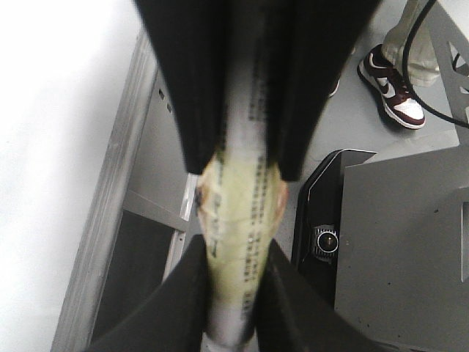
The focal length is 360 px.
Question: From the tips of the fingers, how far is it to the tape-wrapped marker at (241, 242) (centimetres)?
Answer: 2.8

